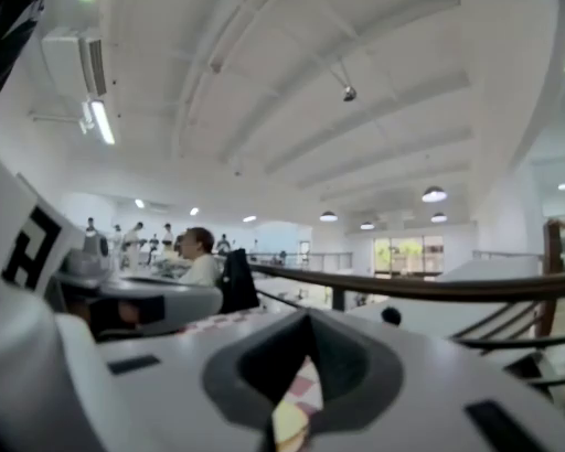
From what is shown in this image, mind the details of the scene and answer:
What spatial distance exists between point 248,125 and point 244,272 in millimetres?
3016

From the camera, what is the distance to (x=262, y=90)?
222.6 centimetres

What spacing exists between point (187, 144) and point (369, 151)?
4162mm

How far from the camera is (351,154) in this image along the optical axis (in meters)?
3.575

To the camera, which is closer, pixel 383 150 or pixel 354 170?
pixel 383 150

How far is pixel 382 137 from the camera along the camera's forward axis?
280.3cm

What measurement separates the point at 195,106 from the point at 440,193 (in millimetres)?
4629

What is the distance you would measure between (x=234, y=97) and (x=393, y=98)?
260.5 centimetres

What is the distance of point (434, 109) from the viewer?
70.20 inches

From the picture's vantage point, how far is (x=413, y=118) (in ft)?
7.002

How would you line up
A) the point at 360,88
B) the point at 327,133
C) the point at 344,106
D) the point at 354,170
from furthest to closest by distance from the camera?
the point at 354,170, the point at 327,133, the point at 344,106, the point at 360,88

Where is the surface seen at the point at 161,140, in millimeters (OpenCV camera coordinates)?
(-2741, -1890, 3159)

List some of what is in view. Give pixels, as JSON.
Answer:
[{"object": "bread", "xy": [290, 432]}]

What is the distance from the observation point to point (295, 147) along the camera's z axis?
372.7 cm

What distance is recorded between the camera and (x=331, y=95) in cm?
221.1

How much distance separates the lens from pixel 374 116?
2362 mm

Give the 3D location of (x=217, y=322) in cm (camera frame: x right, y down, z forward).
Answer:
(-35.0, 50.0, 78.6)

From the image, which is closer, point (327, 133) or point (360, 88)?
point (360, 88)
